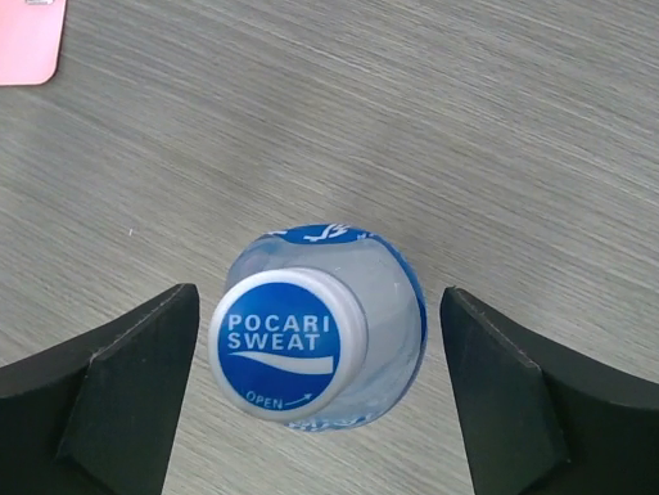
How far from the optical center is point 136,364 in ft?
0.340

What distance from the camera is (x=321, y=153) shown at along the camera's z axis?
310mm

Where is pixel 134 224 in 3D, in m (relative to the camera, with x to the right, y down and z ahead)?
(-0.126, -0.015, 0.323)

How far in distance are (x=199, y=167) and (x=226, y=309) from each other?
219 mm

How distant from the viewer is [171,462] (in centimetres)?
30.8

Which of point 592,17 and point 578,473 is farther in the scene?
point 592,17

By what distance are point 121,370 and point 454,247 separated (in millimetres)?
229

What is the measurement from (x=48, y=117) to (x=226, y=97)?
12.7cm

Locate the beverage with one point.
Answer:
(319, 338)

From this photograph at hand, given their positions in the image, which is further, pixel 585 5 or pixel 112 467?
pixel 585 5

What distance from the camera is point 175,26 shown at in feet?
1.081

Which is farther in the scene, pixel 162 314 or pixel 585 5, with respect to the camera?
pixel 585 5

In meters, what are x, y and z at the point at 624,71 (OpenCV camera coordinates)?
(0.171, -0.102, 0.289)

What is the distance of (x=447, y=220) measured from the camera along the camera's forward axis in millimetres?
296

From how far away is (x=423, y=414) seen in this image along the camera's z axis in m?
0.290

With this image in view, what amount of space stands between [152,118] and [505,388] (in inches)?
11.63

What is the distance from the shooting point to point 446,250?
29.5 centimetres

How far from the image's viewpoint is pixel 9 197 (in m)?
0.337
